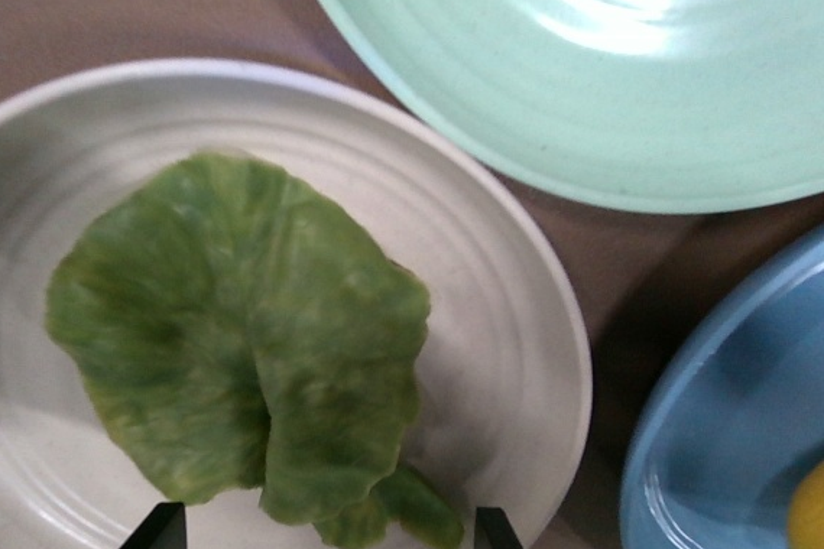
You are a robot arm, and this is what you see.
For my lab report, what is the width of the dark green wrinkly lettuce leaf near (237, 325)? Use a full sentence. The true width of the dark green wrinkly lettuce leaf near (237, 325) is 100 millimeters.
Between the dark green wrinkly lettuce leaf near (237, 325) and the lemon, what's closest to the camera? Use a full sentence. In the depth comparison of the dark green wrinkly lettuce leaf near (237, 325) and the lemon, the closer one is the dark green wrinkly lettuce leaf.
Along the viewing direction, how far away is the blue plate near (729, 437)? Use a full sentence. The camera's distance to the blue plate near (729, 437) comes out to 184 millimeters.
